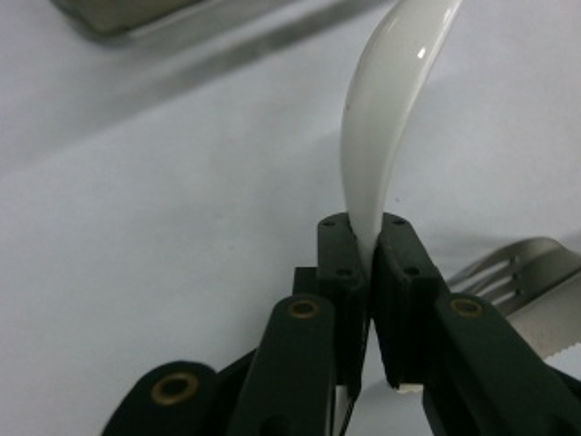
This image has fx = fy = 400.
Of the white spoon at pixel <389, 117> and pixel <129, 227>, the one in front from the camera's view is the white spoon at pixel <389, 117>.
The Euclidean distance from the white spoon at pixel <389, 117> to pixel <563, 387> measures 2.6in.
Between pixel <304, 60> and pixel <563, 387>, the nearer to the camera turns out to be pixel <563, 387>.
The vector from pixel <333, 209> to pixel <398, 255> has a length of 2.1in.
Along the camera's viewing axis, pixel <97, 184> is 5.0in out.
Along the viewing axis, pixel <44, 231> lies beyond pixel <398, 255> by 1.6in.
